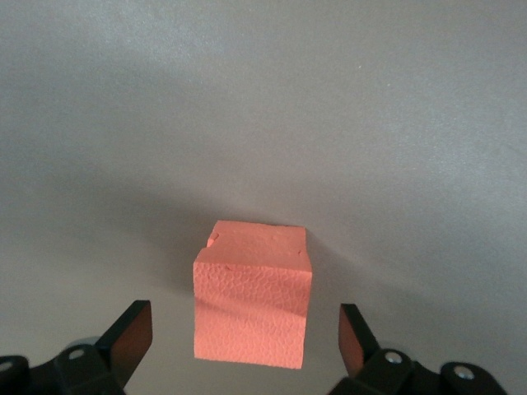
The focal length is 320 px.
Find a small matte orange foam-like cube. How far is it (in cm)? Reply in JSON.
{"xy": [253, 273], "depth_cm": 15.6}
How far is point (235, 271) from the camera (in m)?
0.156
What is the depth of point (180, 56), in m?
0.191
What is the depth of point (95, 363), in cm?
9.9
